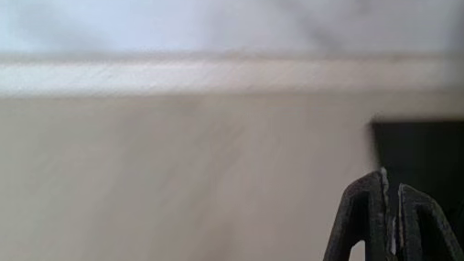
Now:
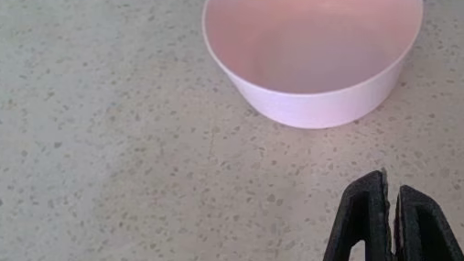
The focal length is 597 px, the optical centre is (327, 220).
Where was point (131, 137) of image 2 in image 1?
out of view
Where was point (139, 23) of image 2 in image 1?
out of view
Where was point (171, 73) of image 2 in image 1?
out of view
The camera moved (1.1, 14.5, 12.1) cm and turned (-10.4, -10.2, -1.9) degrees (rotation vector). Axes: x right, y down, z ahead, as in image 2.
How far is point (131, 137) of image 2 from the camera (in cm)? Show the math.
Same point in image 1: out of view, so can't triangulate
Estimated depth: about 34.4 cm
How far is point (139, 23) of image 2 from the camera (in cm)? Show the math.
Same point in image 1: out of view, so can't triangulate
Estimated depth: about 38.9 cm
